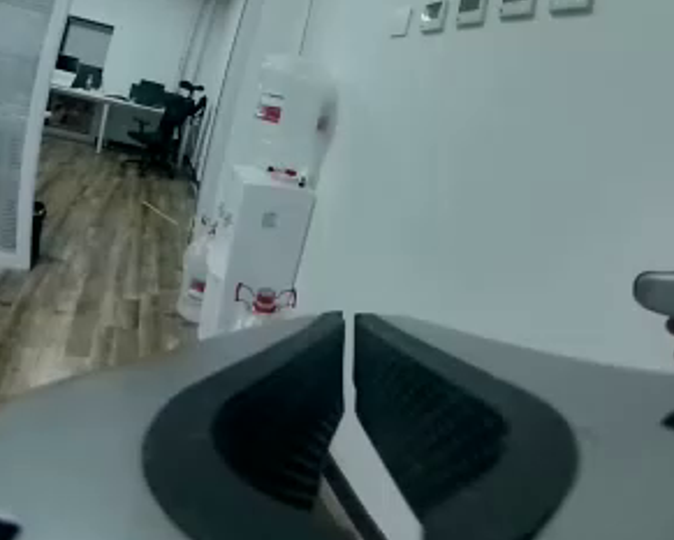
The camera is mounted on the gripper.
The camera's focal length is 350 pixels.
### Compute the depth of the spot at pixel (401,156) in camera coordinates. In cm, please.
around 89.1 centimetres

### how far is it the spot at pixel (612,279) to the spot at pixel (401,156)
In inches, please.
around 23.1 inches

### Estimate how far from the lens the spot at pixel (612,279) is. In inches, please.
around 19.0 inches

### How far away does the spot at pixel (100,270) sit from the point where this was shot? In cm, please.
around 186.5 centimetres

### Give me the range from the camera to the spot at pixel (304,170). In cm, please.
around 127.5 centimetres

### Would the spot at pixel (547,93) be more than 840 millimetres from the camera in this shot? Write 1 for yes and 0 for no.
0

